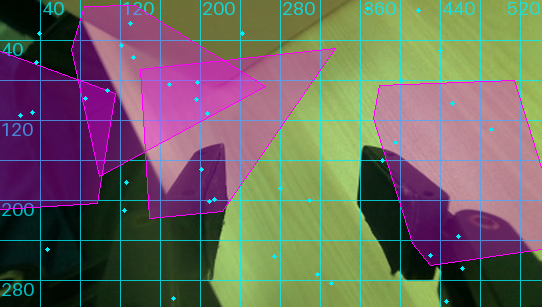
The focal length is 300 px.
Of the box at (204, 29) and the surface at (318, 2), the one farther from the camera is the surface at (318, 2).
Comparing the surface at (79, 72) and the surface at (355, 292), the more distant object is the surface at (79, 72).
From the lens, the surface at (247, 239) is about 20.4 cm away.
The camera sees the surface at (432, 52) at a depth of 18.1 cm.
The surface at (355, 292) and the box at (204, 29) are 17.7 cm apart.
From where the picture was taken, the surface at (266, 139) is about 20.4 cm away.
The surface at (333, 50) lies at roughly 19.6 cm from the camera.
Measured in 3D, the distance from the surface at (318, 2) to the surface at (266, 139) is 9.2 cm.
